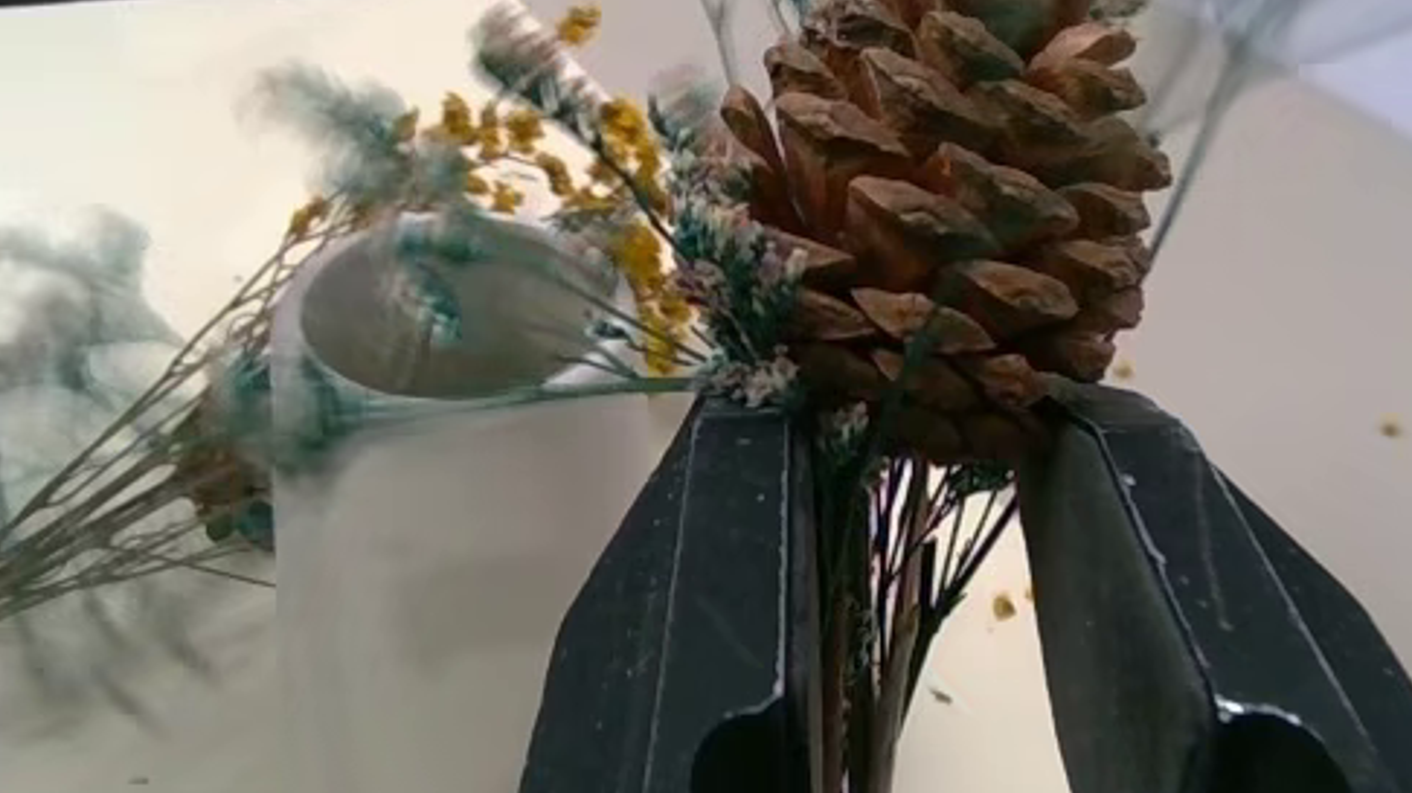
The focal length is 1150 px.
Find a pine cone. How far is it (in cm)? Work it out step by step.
Location: (954, 172)
Endpoints: (784, 246), (1146, 141)
Span in pixels = √((1146 − 784)² + (246 − 141)²) = 377 px
Real span ≈ 2.9 cm
Distance = focal length × real span / span in pixels = 1150 × 2.9 / 377 = 8.8 cm
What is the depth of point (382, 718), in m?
0.195
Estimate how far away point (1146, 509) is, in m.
0.075
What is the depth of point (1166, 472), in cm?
7.9
